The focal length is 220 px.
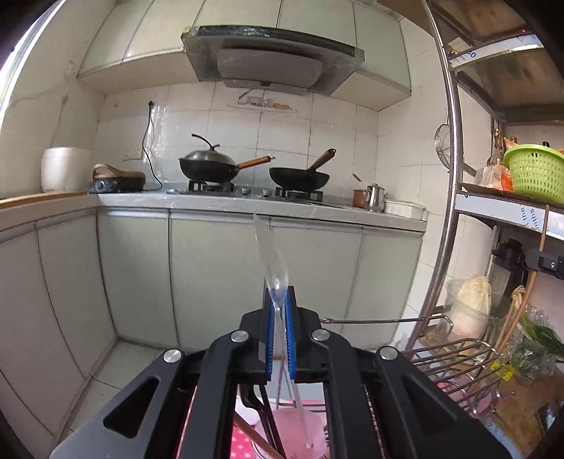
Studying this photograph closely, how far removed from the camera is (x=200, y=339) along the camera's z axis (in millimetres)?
892

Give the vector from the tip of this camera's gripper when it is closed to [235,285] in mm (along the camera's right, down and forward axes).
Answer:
(-178, 149, 719)

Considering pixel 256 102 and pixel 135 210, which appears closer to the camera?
pixel 135 210

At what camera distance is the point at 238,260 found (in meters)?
0.828

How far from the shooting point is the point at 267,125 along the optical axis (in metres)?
1.240

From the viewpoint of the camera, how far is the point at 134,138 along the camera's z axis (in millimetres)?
1110

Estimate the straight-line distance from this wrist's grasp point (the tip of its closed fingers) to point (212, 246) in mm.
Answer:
720

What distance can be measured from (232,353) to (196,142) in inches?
55.03

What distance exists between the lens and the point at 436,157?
2.684ft

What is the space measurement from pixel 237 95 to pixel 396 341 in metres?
1.803

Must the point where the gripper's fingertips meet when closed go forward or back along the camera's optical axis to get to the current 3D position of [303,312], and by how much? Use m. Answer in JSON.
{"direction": "back", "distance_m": 0.033}

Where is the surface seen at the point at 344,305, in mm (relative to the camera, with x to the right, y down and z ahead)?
(297, 310, 951)

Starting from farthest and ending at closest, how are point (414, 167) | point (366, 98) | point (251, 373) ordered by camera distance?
point (366, 98) → point (414, 167) → point (251, 373)

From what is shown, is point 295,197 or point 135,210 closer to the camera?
point 135,210

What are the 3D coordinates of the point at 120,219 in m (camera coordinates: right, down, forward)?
(-0.661, -0.082, 0.716)

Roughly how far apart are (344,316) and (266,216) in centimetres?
60.0

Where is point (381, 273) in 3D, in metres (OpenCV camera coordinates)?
(0.477, 0.162, 0.940)

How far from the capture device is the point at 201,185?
3.351 ft

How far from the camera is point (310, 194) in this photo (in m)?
1.079

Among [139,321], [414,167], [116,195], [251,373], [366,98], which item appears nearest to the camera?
[251,373]

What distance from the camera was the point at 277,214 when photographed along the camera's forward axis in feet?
2.625

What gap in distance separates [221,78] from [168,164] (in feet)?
2.168

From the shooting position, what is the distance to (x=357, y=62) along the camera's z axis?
775 mm

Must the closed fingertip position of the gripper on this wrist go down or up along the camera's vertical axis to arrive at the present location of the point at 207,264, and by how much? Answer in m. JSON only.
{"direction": "down", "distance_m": 0.065}

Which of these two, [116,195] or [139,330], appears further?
[139,330]

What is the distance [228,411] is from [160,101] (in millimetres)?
1633

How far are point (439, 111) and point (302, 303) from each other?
1182 millimetres
